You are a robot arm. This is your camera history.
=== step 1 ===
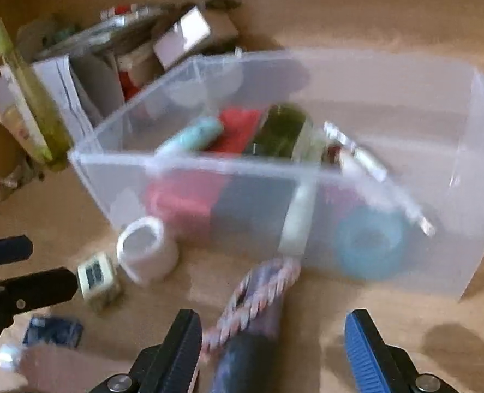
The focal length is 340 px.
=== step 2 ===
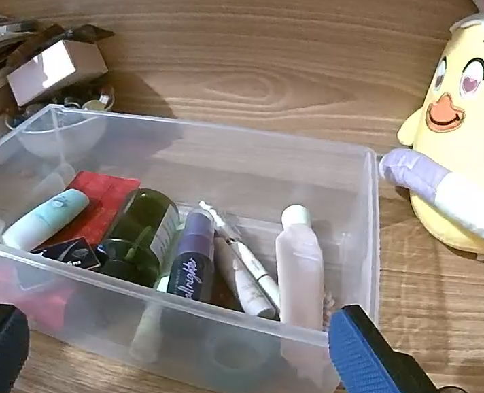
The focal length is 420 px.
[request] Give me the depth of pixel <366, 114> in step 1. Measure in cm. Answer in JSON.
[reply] {"result_cm": 26.7}
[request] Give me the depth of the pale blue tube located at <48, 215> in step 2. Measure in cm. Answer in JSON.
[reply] {"result_cm": 24.8}
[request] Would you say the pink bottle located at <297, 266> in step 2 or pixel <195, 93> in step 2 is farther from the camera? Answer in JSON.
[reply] {"result": "pixel <195, 93> in step 2"}
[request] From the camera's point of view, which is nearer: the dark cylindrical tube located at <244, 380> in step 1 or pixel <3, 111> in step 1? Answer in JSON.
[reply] {"result": "dark cylindrical tube located at <244, 380> in step 1"}
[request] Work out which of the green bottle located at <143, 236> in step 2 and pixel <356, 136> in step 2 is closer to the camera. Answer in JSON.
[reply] {"result": "green bottle located at <143, 236> in step 2"}
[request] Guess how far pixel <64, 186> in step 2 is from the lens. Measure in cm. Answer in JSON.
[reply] {"result_cm": 33.5}
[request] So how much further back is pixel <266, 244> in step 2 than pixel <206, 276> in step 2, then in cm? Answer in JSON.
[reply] {"result_cm": 7.6}
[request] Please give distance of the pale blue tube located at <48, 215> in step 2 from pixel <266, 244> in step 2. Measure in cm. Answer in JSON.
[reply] {"result_cm": 15.4}
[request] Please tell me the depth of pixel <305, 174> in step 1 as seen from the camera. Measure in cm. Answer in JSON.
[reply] {"result_cm": 13.7}
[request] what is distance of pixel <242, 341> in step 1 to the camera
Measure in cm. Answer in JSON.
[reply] {"result_cm": 14.0}
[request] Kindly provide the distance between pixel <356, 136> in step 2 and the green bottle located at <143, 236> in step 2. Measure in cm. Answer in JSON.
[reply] {"result_cm": 24.8}
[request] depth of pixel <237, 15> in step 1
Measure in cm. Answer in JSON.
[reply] {"result_cm": 36.9}
